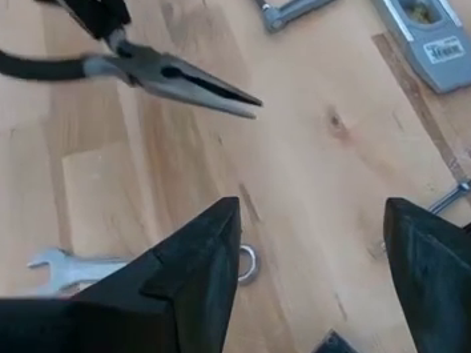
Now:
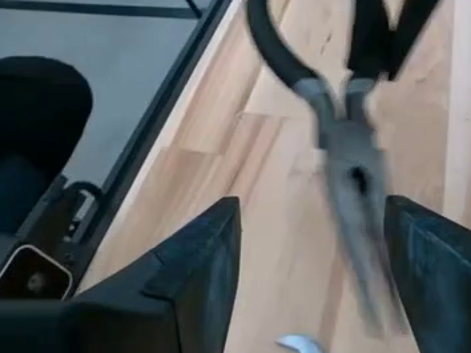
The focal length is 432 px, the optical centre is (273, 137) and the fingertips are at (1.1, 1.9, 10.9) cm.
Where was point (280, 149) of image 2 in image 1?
out of view
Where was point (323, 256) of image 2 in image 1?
[45, 182]
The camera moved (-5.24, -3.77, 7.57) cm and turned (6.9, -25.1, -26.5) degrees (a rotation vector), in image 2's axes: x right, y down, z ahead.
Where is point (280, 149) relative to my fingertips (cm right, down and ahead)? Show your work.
Match in image 1: out of view, so can't triangulate
Estimated depth ≈ 27.2 cm
Right of the camera = (x - centre x) × depth / focal length = (280 - 273) × 27.2 / 432 = 0.4 cm
Down from the camera = (y - centre y) × depth / focal length = (149 - 137) × 27.2 / 432 = 0.8 cm
Offset = (right, down, depth) - fingertips = (0.4, 0.8, 27.2) - (1.1, 1.9, 10.9) = (-0.7, -1.1, 16.3) cm
Between the fingers? no
